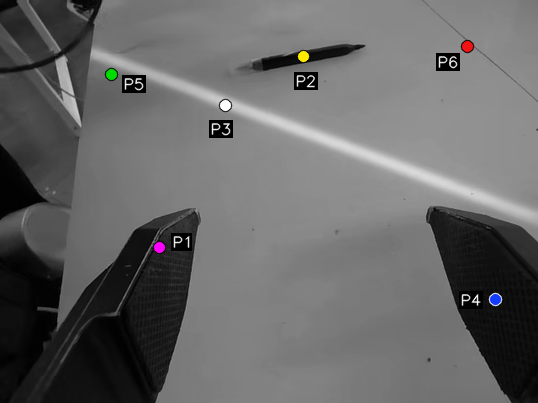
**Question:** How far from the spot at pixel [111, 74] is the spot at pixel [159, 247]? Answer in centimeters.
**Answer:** 36

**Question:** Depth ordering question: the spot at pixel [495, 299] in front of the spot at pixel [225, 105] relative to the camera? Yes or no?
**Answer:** Yes.

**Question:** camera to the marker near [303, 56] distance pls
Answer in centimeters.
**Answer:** 34

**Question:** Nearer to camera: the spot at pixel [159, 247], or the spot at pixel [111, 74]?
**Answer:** spot at pixel [159, 247]

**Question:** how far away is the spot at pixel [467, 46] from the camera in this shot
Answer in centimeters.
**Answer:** 34

